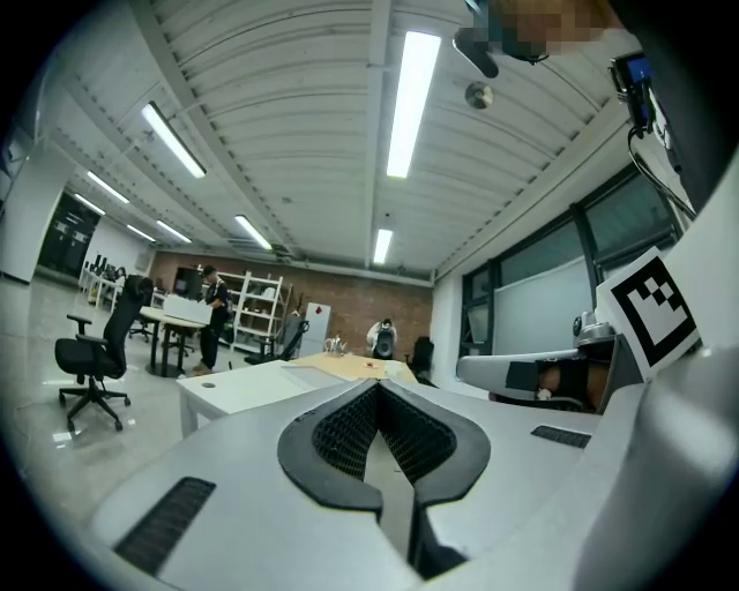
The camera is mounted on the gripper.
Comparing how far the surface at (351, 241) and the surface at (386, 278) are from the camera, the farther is the surface at (386, 278).
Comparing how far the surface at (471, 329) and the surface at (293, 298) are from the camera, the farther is the surface at (293, 298).
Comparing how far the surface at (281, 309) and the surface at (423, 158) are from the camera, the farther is the surface at (281, 309).
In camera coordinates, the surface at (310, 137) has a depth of 1.39 m.
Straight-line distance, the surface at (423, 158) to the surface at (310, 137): 1.21 m.
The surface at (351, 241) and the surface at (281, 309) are 2.53 m apart.
